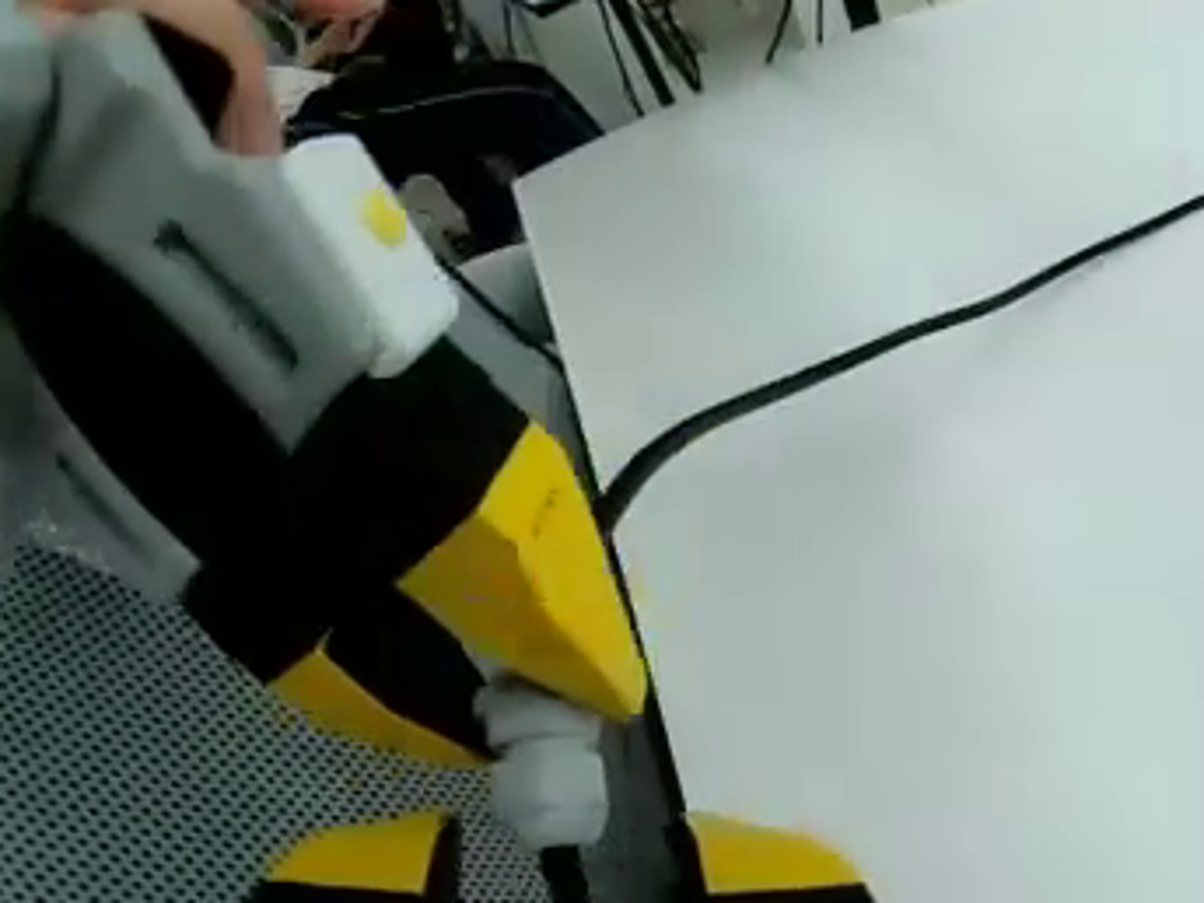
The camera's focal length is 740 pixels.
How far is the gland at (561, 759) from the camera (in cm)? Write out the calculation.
Physical span ≈ 1.8 cm
Edges: (492, 765), (604, 756)
Span in the image = √((604 − 492)² + (765 − 756)²) = 112 px
Depth = focal length × physical span ÷ span in the image = 740 × 1.8 ÷ 112 = 11.9 cm
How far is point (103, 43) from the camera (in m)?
0.06
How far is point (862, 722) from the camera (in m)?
0.23
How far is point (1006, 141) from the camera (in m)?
0.34
